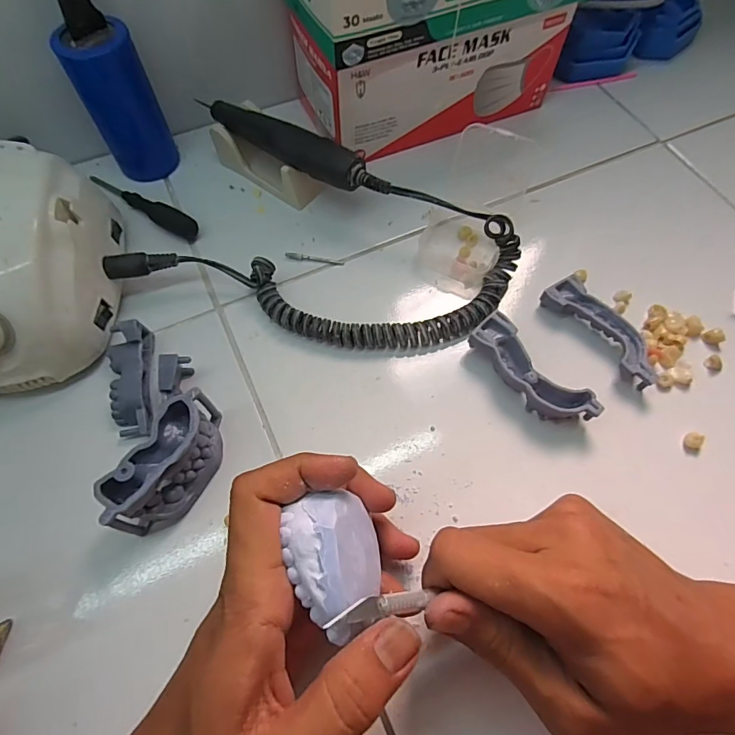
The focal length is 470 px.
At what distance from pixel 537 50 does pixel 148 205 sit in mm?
329

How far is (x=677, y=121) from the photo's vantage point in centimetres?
50.8

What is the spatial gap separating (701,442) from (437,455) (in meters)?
0.16

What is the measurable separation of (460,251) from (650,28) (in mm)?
300

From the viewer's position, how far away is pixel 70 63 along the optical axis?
0.994ft

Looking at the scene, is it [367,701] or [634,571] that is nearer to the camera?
[367,701]

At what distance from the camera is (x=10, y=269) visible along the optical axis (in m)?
0.26

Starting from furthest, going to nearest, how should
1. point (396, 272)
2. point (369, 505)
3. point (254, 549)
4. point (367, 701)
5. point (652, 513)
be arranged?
point (396, 272)
point (652, 513)
point (369, 505)
point (254, 549)
point (367, 701)

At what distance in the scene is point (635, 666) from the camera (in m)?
0.17

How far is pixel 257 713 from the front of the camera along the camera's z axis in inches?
6.65

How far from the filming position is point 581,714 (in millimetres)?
173

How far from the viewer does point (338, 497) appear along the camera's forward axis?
0.693 ft

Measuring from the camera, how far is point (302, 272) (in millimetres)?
343

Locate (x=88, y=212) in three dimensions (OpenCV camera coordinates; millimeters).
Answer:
(-185, -102, 308)

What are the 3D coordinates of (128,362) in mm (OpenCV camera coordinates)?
(-151, -3, 294)

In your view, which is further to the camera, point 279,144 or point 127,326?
point 279,144

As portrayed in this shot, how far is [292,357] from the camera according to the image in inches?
12.49

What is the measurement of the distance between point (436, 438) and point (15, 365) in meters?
0.25

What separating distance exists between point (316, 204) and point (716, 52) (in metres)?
0.49

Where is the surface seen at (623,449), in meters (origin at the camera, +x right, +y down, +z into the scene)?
(0.157, 0.050, 0.286)

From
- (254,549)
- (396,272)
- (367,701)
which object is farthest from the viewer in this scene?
(396,272)

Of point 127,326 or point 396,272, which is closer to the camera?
point 127,326

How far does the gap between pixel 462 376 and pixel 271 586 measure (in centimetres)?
18.0
